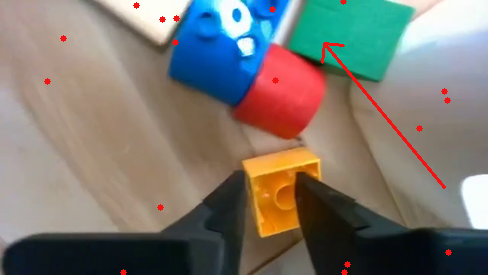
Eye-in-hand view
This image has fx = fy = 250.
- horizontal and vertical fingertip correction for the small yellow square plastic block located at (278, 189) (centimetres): right 0.4, down 0.5
